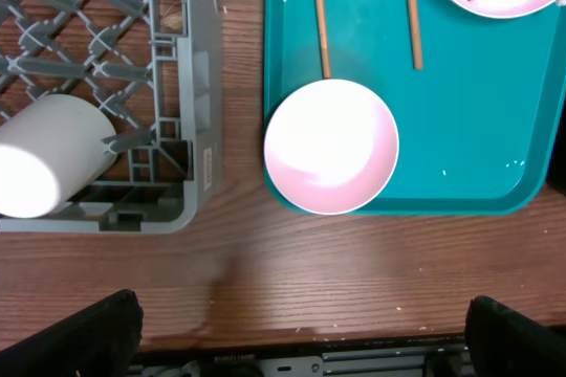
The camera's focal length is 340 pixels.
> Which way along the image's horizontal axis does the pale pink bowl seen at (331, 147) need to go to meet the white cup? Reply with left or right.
left
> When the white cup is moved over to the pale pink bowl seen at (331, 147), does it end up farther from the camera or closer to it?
farther
